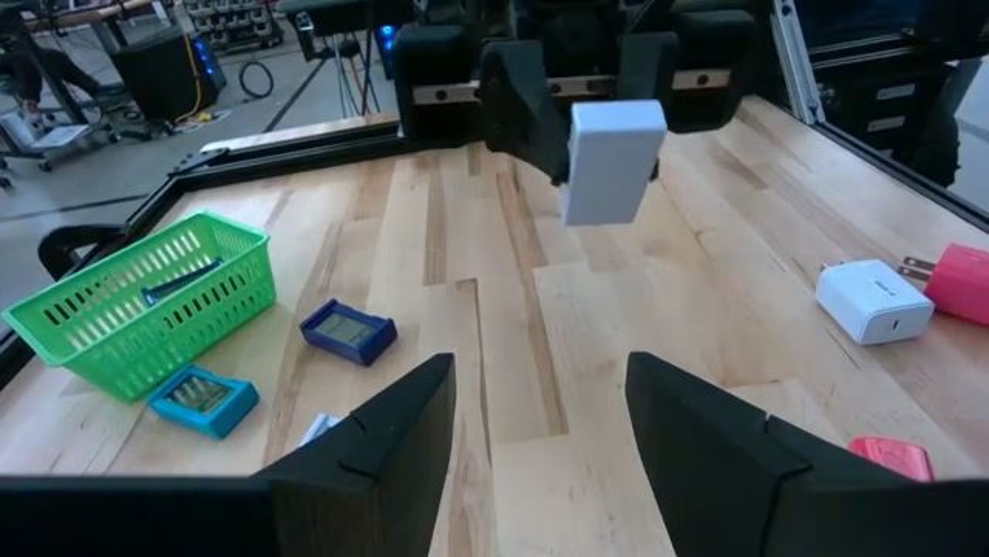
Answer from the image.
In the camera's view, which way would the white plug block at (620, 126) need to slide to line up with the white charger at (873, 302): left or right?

Right

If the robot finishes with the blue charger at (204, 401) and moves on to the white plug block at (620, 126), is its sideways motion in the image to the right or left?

Right

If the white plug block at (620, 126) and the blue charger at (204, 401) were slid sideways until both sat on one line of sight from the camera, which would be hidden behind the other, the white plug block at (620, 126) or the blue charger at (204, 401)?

The blue charger

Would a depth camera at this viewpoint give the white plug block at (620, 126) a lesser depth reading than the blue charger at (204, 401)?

Yes

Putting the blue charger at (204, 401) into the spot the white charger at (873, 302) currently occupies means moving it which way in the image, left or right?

Right

